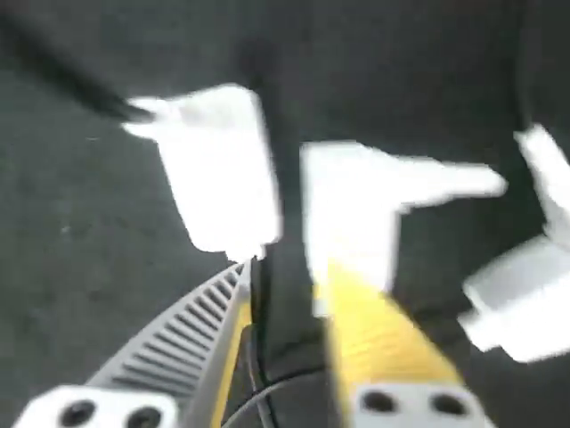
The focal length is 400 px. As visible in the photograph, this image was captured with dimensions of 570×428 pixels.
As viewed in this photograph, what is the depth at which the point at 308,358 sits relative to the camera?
0.538 feet

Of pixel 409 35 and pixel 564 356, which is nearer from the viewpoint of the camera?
pixel 409 35

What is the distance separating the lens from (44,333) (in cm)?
16.6

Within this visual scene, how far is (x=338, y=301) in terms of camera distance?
4.36 inches

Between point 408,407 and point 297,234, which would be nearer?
point 408,407

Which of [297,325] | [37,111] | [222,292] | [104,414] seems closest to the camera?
[104,414]

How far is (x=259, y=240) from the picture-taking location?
0.145 m

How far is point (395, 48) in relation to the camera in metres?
0.124

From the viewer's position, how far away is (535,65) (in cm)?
12.4

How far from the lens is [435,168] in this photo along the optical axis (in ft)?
0.446

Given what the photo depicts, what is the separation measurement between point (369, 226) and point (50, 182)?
0.114 metres

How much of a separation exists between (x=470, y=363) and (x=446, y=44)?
0.120m

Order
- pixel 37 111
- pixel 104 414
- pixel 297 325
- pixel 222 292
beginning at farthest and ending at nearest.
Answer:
pixel 297 325
pixel 37 111
pixel 222 292
pixel 104 414

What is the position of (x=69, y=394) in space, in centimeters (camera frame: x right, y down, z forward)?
(-3.7, 3.3, 7.2)

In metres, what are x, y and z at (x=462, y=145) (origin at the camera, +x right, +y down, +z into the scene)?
(0.061, -0.021, 0.133)

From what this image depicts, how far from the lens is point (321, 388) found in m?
0.169

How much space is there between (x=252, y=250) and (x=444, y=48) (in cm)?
9.0

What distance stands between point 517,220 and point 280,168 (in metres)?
0.084

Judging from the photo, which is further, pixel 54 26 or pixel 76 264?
pixel 76 264

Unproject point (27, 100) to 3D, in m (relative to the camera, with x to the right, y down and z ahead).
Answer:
(-0.082, -0.036, 0.135)

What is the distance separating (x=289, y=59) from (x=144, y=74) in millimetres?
46

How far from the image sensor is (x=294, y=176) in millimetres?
139
